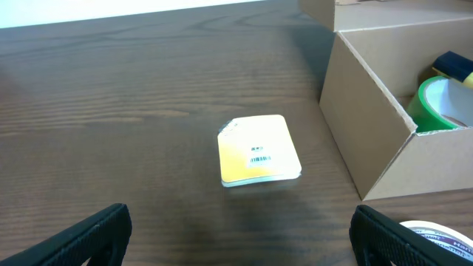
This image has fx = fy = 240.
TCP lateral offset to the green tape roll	18 cm right
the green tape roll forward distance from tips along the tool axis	13 cm
